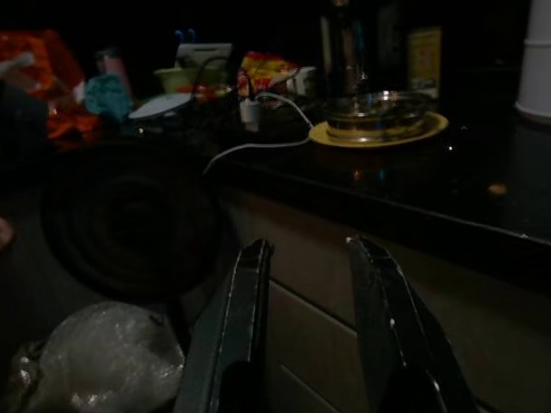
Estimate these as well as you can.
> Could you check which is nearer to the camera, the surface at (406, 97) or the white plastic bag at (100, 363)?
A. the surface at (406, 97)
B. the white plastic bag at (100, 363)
A
